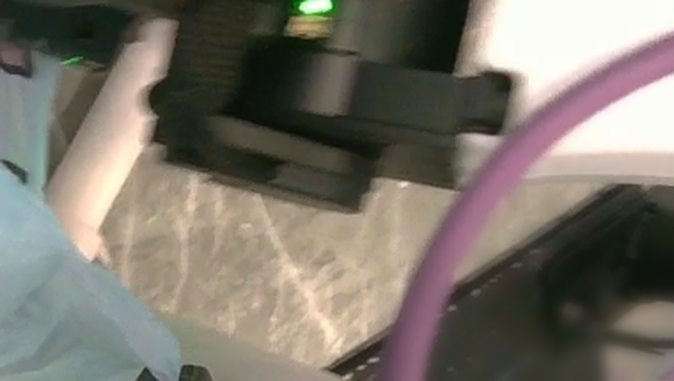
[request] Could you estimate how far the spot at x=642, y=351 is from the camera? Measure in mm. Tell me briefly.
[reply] Its depth is about 581 mm.
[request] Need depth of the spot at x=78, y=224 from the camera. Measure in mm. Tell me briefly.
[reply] Around 279 mm.
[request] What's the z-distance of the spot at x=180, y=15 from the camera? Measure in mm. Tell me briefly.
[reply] 147 mm, roughly.
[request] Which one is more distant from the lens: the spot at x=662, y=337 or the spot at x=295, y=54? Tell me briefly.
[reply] The spot at x=662, y=337 is more distant.
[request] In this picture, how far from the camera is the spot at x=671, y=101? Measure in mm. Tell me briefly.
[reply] Maybe 159 mm.
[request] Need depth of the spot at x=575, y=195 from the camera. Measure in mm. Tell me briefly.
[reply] 520 mm from the camera.
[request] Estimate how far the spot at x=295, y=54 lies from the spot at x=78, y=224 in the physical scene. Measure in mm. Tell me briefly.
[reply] It's about 155 mm.
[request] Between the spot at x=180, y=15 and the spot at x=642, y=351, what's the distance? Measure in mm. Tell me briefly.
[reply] roughly 522 mm
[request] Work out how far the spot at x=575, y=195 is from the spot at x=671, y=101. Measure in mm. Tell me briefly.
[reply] The distance is about 372 mm.
